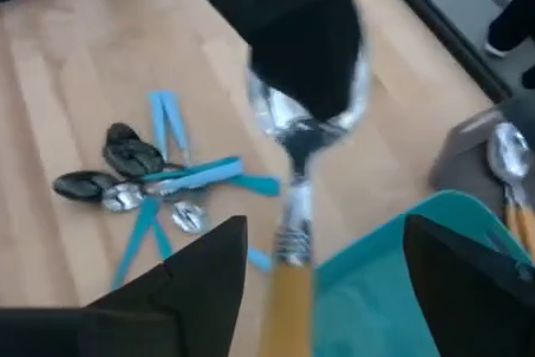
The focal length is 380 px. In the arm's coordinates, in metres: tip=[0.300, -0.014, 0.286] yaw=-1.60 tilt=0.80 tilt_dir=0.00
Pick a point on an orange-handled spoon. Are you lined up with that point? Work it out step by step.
Orange-handled spoon: at (304, 127)
Going straight down, the gripper lands at: (306, 313)
Offset right in the picture ≈ -0.005 m
Offset up in the picture ≈ 0.038 m
Picture right, in the arm's axes = (cos(yaw), sin(yaw)) = (cos(-1.60), sin(-1.60)) = (-0.029, -1.000)
Picture up, in the arm's axes = (-sin(yaw), cos(yaw)) = (1.000, -0.029)
Move = offset right * picture right + offset up * picture up = -0.005 * (-0.029, -1.000) + 0.038 * (1.000, -0.029) = (0.038, 0.004) m
Target = tip + move = (0.300, -0.014) + (0.038, 0.004) = (0.338, -0.010) m
Length of the move = sqrt(0.038^2 + 0.004^2) = 0.038 m
Lined up (within 0.02 m)? 0.038 >= 0.02, so no
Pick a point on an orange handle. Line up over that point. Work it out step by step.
Orange handle: at (286, 303)
Going straight down, the gripper lands at: (306, 313)
Offset right in the picture ≈ -0.011 m
Offset up in the picture ≈ -0.018 m, ignoring height (the point only appears above the landing spot because of the viewpoint)
Picture right, in the arm's axes = (cos(yaw), sin(yaw)) = (cos(-1.60), sin(-1.60)) = (-0.029, -1.000)
Picture up, in the arm's axes = (-sin(yaw), cos(yaw)) = (1.000, -0.029)
Move = offset right * picture right + offset up * picture up = -0.011 * (-0.029, -1.000) + (-0.018) * (1.000, -0.029) = (-0.018, 0.012) m
Target = tip + move = (0.300, -0.014) + (-0.018, 0.012) = (0.282, -0.002) m
Length of the move = sqrt((-0.018)^2 + 0.012^2) = 0.022 m
Lined up before the move (within 0.02 m)? 0.022 >= 0.02, so no
